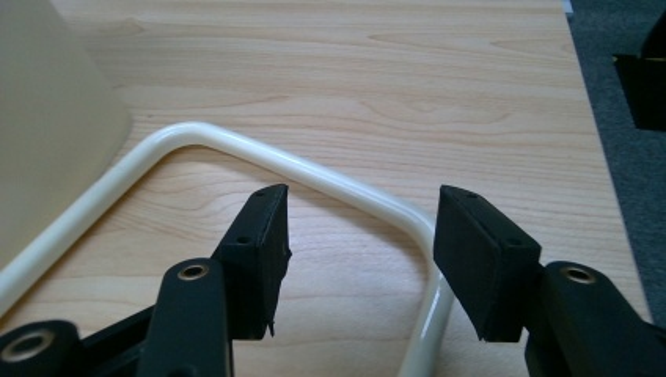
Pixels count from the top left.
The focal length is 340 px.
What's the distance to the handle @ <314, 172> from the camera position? 155 millimeters
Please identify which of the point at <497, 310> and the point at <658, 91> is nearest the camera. the point at <497, 310>
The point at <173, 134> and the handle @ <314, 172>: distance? 81 millimeters
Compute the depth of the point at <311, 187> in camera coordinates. 160 millimeters
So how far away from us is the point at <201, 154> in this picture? 181 millimeters
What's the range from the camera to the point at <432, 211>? 149 millimeters
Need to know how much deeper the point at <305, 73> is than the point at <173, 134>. 31 millimeters
